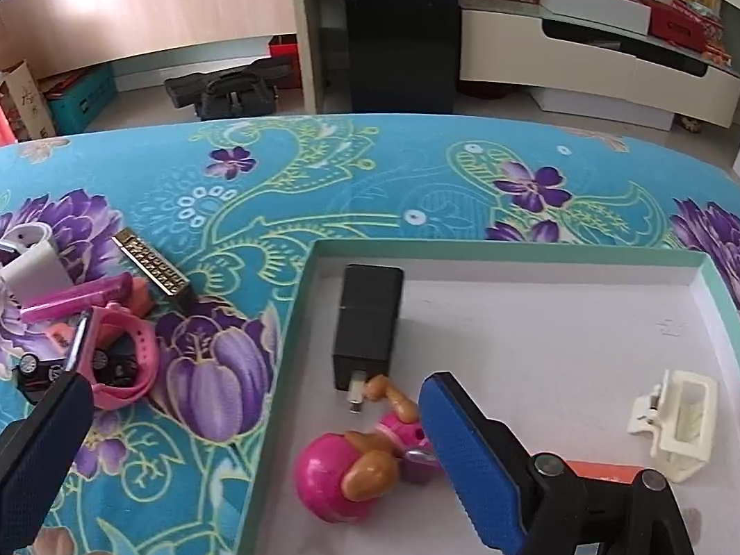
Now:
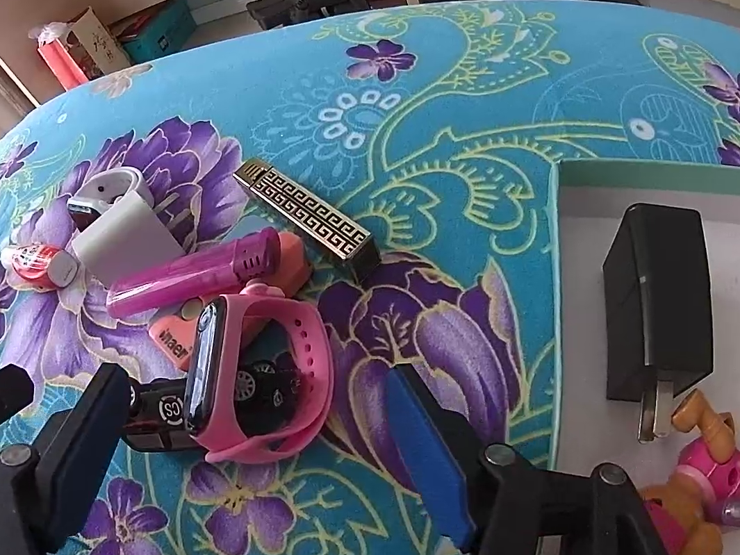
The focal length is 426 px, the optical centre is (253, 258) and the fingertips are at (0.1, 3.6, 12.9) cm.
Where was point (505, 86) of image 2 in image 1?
[314, 187]
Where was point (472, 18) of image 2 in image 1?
[310, 132]
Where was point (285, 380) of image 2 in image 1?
[126, 362]
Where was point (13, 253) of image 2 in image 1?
out of view
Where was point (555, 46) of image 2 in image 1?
[367, 156]
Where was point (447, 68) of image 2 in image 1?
[276, 172]
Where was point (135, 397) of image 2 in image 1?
[33, 370]
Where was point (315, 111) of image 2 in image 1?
[177, 198]
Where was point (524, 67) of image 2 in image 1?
[334, 172]
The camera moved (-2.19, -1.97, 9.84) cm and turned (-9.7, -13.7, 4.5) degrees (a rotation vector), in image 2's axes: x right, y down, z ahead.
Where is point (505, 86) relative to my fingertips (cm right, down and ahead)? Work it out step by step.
In image 1: (314, 187)
Lens distortion: too large to triangulate
Estimated depth ≈ 18.2 cm
Right of the camera ≈ 13.2 cm
Down from the camera ≈ -9.0 cm
From the fingertips = (right, down, depth) − fingertips = (13.2, -9.0, 18.2) − (0.1, 3.6, 12.9) = (13.1, -12.6, 5.3) cm
If I closed now, would that point be between the fingertips? no
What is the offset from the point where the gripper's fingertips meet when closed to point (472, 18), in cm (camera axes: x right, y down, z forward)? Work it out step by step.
In image 1: (310, 132)
Lens distortion: too large to triangulate
Estimated depth ≈ 21.9 cm
Right of the camera ≈ 14.3 cm
Down from the camera ≈ -15.7 cm
From the fingertips = (right, down, depth) − fingertips = (14.3, -15.7, 21.9) − (0.1, 3.6, 12.9) = (14.2, -19.3, 9.0) cm
If I closed now, would that point be between the fingertips? no
